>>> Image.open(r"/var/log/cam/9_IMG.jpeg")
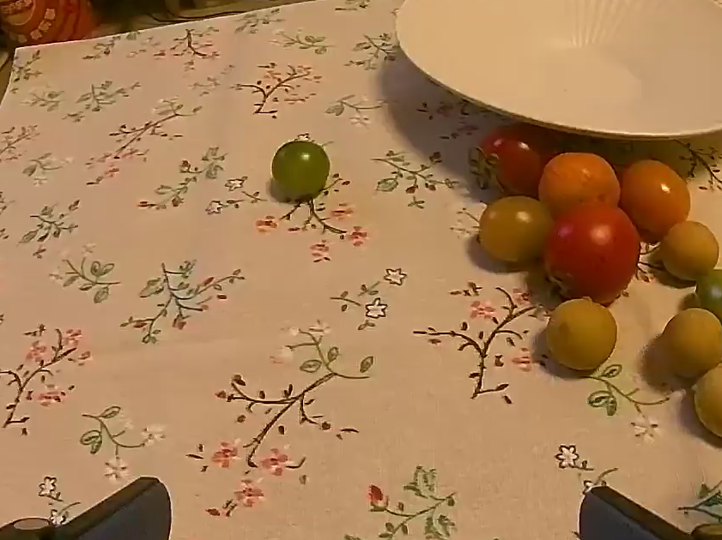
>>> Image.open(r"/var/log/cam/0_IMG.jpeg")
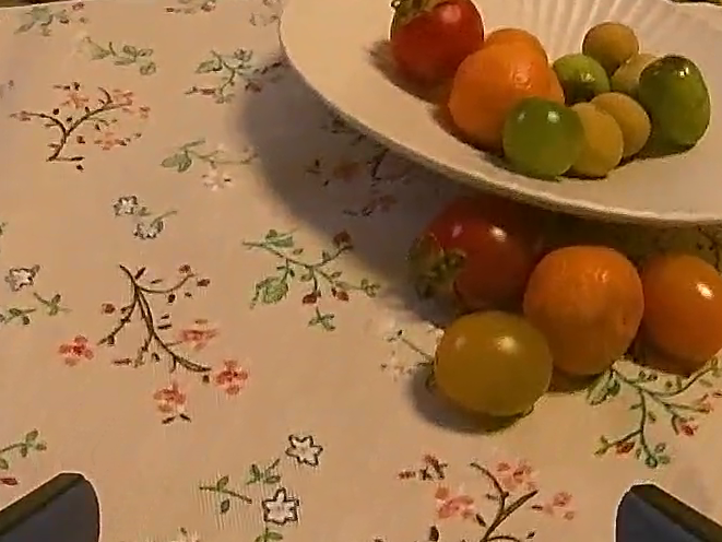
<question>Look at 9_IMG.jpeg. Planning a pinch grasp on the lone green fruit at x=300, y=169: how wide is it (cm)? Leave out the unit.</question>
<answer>2.8</answer>
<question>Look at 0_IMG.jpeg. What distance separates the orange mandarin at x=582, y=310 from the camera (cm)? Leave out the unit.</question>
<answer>21.3</answer>
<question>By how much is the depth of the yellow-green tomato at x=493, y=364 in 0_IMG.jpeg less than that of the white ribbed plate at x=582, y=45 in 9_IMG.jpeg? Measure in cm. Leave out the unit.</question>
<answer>14.5</answer>
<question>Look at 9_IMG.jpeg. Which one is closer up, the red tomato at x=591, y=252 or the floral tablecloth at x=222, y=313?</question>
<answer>red tomato</answer>
